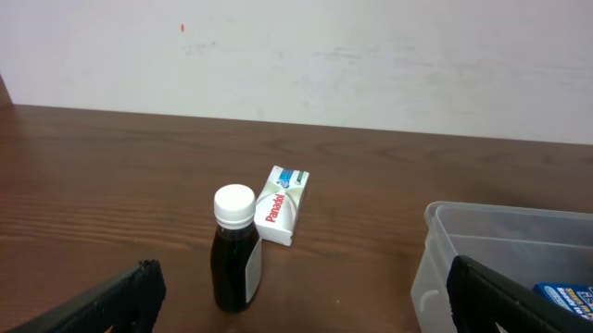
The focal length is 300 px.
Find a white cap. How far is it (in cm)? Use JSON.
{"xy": [233, 197], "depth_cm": 21.9}
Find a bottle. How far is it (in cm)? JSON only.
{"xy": [235, 254], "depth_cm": 22.4}
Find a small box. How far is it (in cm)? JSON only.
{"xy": [279, 203], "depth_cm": 34.8}
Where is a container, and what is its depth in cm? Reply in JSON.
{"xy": [532, 243], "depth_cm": 26.7}
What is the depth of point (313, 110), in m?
0.60
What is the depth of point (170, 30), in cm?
52.7
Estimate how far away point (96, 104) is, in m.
0.60
